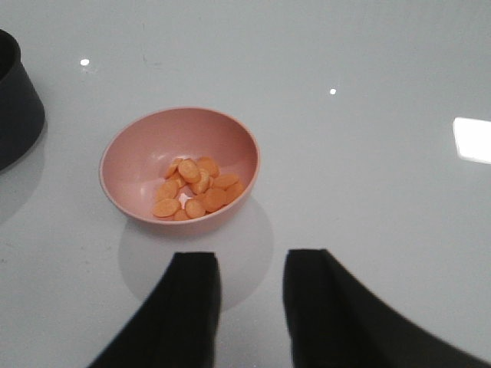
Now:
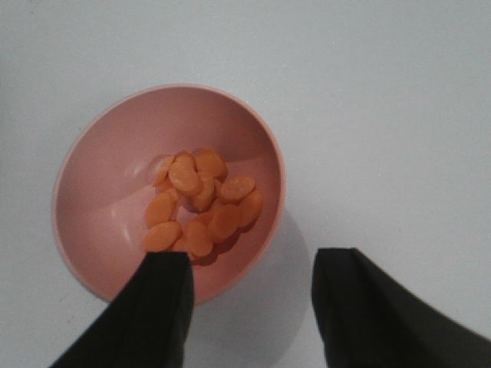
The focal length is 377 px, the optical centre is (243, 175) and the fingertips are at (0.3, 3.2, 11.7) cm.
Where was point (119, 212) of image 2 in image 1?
[139, 190]
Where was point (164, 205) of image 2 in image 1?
[172, 189]
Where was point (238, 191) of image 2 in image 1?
[226, 182]
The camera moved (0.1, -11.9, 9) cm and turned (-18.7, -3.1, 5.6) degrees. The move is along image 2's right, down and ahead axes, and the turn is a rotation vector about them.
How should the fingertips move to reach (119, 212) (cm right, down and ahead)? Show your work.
Same point in image 1: (139, 190)
Lens distortion: small
Corrected for the turn = (139, 190) rotated by (18.7, 3.1, -5.6) degrees = (153, 74)
Disparity in y = 74 − 212 = -138 px
Pixels from centre = 74 − 175 = -101 px
Depth = (focal length × move down − pixels from centre × move ahead) ÷ disparity = (377 × (-11.9) − (-101) × 9) ÷ (-138) = (-4486.3 − (-909)) ÷ (-138) = -3577.3 ÷ (-138) = 25.9 cm
Right of the camera = (x − centre x) × depth ÷ focal length = (119 − 243) × 25.9 ÷ 377 = -8.5 cm
Down from the camera = (y − centre y) × depth ÷ focal length = (212 − 175) × 25.9 ÷ 377 = 2.5 cm
From the fingertips = (right, down, depth) − fingertips = (-8.5, 2.5, 25.9) − (0.3, 3.2, 11.7) = (-8.8, -0.7, 14.2) cm
Between the fingers? no
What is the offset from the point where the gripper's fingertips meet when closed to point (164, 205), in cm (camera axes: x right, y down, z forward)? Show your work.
Same point in image 1: (172, 189)
Lens distortion: small
Corrected for the turn = (172, 189) rotated by (18.7, 3.1, -5.6) degrees = (186, 70)
Disparity in y = 70 − 205 = -135 px
Pixels from centre = 70 − 175 = -105 px
Depth = (focal length × move down − pixels from centre × move ahead) ÷ disparity = (377 × (-11.9) − (-105) × 9) ÷ (-135) = (-4486.3 − (-945)) ÷ (-135) = -3541.3 ÷ (-135) = 26.2 cm
Right of the camera = (x − centre x) × depth ÷ focal length = (164 − 243) × 26.2 ÷ 377 = -5.5 cm
Down from the camera = (y − centre y) × depth ÷ focal length = (205 − 175) × 26.2 ÷ 377 = 2.1 cm
From the fingertips = (right, down, depth) − fingertips = (-5.5, 2.1, 26.2) − (0.3, 3.2, 11.7) = (-5.8, -1.1, 14.5) cm
Between the fingers? no
